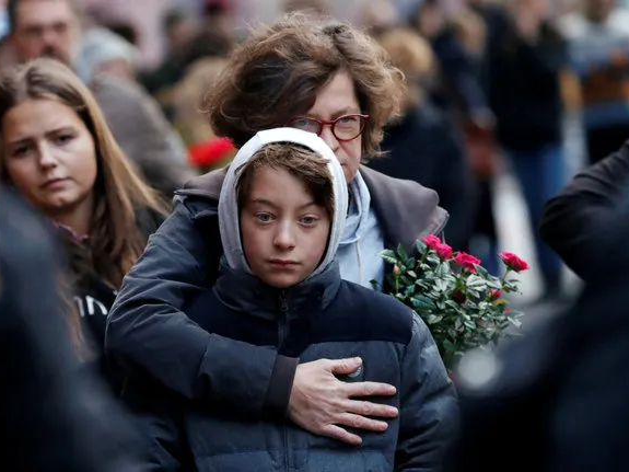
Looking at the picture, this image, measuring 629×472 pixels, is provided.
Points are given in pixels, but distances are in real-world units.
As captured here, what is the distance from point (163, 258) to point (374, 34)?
1210 cm

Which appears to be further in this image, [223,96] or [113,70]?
[113,70]

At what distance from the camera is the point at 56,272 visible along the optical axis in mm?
3758

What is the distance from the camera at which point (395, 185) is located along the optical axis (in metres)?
7.11

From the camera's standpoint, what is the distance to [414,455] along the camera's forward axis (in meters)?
6.23

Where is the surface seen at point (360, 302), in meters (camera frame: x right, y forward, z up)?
(0.10, 6.29, -0.15)

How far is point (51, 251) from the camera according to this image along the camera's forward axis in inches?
146

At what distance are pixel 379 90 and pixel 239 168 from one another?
910mm

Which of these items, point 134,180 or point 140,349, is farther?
point 134,180

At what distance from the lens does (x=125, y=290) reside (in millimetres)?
6488

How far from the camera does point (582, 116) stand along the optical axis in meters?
19.3

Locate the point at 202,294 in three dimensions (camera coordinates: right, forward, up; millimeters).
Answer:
(-260, 6432, -135)

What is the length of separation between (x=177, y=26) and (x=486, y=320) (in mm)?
17857

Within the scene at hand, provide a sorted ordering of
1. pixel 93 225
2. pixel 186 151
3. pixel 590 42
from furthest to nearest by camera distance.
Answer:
pixel 590 42 > pixel 186 151 > pixel 93 225

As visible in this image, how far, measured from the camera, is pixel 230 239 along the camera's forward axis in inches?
251

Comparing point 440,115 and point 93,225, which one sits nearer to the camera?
point 93,225

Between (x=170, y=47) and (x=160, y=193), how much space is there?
16.0 m

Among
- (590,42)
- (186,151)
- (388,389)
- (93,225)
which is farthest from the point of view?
(590,42)

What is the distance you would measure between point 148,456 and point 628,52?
45.1ft

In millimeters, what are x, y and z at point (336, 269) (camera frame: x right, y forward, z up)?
(50, 6366, -78)

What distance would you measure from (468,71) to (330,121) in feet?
48.5

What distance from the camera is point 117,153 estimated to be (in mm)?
8381

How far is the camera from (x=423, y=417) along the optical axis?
625 centimetres
